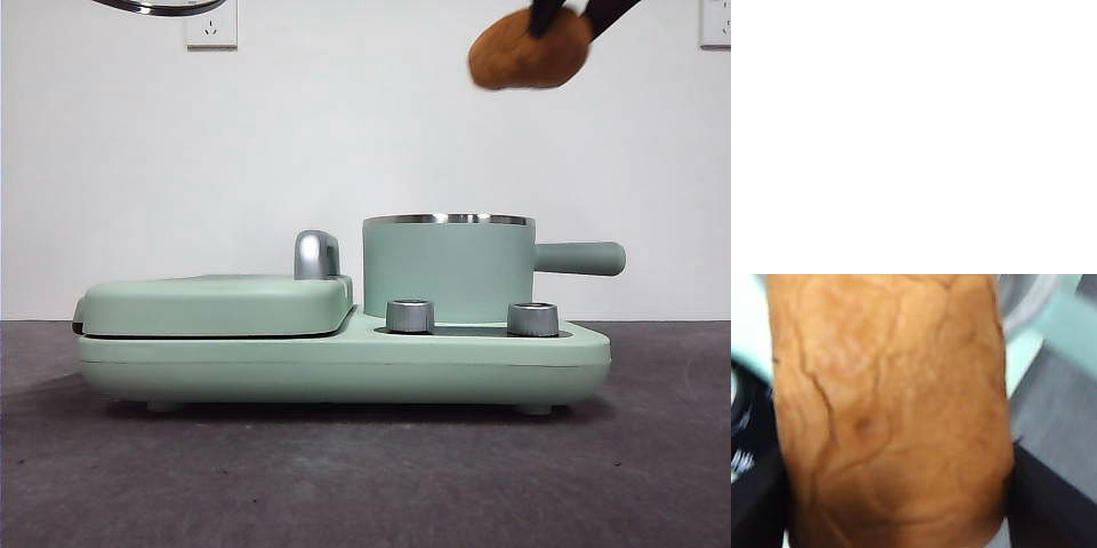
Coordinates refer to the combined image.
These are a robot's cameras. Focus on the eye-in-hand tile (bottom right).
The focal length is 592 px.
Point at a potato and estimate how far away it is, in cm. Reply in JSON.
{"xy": [891, 366], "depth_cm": 10.2}
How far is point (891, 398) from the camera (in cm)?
10.1
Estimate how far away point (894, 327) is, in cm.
10.2
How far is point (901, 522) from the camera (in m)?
0.101
